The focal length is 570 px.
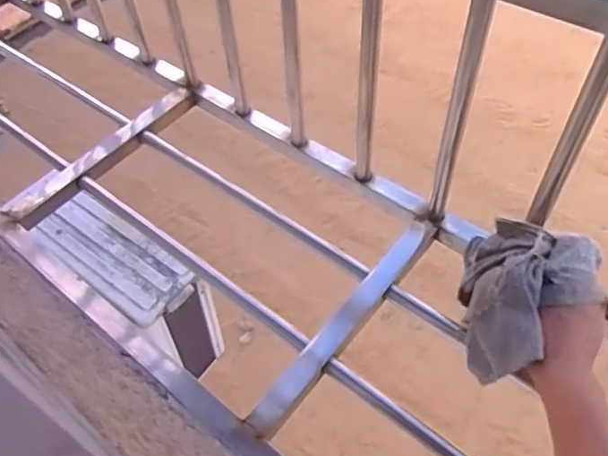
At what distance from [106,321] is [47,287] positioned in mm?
84

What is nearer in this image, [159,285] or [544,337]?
[544,337]

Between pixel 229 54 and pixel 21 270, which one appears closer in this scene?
pixel 21 270

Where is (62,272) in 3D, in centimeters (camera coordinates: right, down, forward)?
(-26.9, 5.0, 61.8)

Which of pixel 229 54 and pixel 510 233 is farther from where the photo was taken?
pixel 229 54

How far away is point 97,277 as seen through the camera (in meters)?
1.477

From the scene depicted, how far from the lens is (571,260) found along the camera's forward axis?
0.536 m

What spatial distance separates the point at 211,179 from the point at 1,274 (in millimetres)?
268

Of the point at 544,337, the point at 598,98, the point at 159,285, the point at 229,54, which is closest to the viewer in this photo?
the point at 598,98

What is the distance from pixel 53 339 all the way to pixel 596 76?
1.755ft

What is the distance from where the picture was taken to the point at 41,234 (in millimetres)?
1482

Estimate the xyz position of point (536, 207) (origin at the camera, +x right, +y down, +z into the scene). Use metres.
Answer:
(0.214, -0.019, 0.547)

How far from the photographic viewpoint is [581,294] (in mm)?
520

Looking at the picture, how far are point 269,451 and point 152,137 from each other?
443mm

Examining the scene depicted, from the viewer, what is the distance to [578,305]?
52.0 cm

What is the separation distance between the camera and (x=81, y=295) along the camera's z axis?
23.46 inches

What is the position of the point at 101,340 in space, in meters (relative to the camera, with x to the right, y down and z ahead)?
(-0.206, 0.115, 0.569)

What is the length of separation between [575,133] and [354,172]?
278 mm

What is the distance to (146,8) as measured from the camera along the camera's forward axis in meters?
0.777

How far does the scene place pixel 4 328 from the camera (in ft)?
1.833

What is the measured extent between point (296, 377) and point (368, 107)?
0.285 m

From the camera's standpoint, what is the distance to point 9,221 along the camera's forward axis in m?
0.665

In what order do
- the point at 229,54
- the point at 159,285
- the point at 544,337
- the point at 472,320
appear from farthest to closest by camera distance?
the point at 159,285 > the point at 229,54 > the point at 472,320 > the point at 544,337
